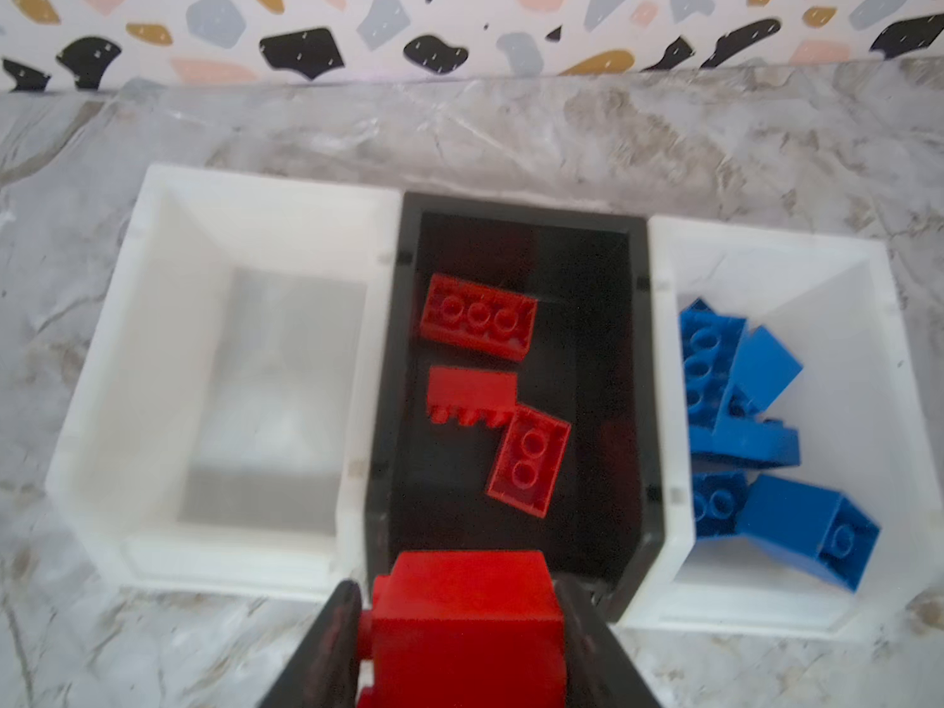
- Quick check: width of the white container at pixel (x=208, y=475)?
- 4.8 inches
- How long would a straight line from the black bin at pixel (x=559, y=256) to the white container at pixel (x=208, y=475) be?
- 8.9 inches
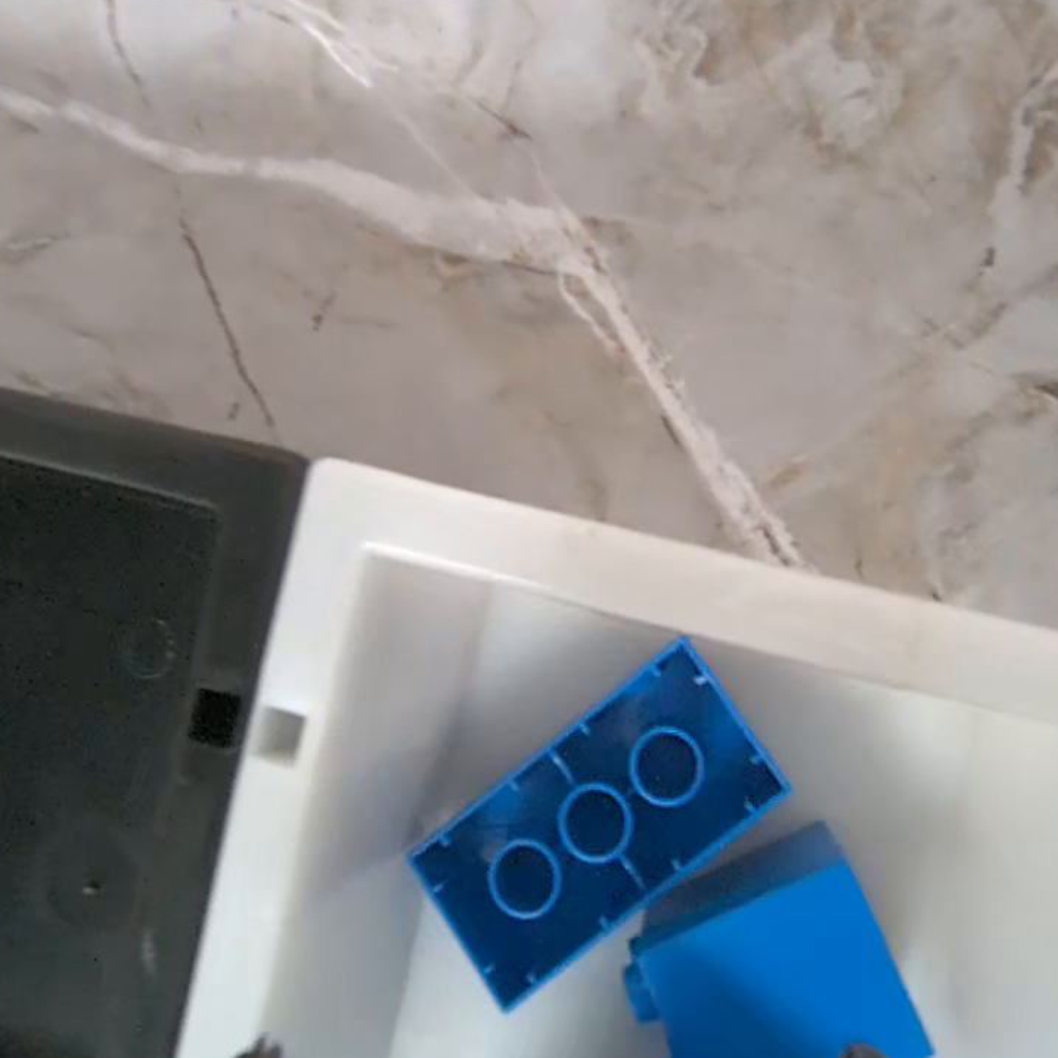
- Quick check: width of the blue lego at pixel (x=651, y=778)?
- 1.2 inches
